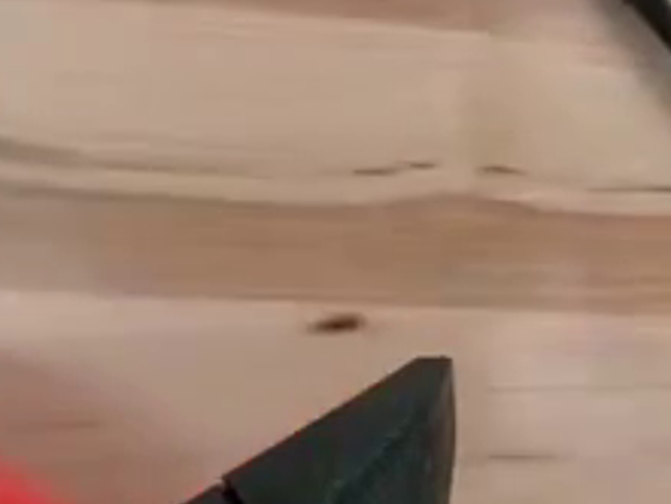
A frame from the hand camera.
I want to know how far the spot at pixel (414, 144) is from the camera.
~160 millimeters.
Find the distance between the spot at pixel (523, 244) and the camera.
~161 millimeters.
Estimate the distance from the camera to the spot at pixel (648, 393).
~164 millimeters.
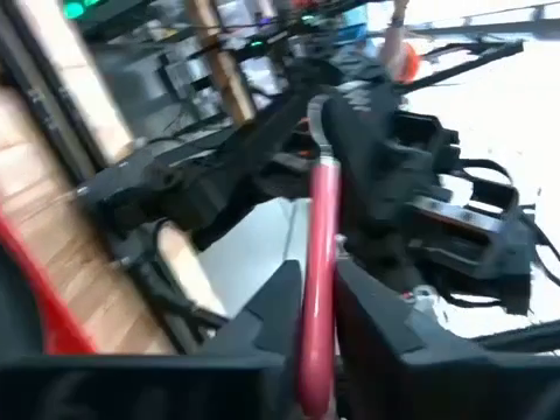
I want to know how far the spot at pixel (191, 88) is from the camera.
~2661 millimeters.
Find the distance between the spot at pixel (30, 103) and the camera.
~459 millimeters.
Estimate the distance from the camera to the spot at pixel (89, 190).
~488 millimeters.
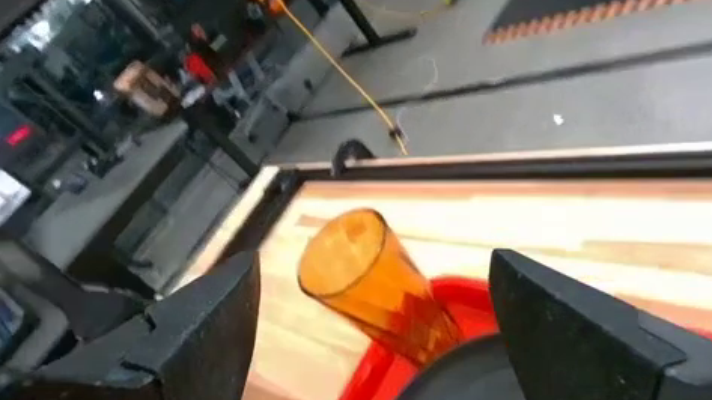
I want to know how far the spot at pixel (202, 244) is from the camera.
~3029 millimeters.
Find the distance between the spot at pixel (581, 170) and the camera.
~515 millimeters.
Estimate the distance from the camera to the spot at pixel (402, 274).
~396 millimeters.
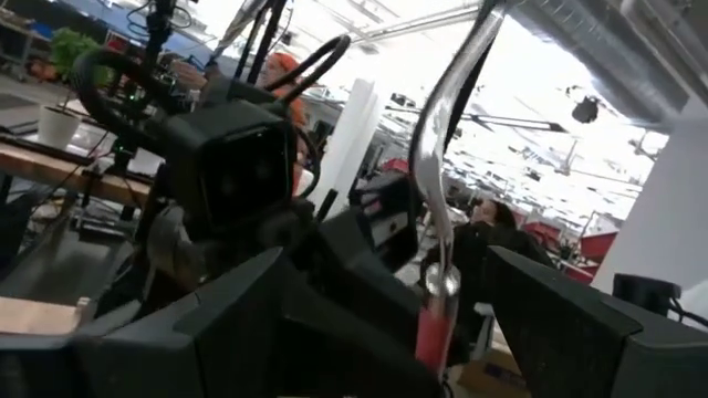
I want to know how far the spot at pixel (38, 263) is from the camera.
~1906 millimeters.
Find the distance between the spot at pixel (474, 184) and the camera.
~4405 millimeters.
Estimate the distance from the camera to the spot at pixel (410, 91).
~4891 millimeters.
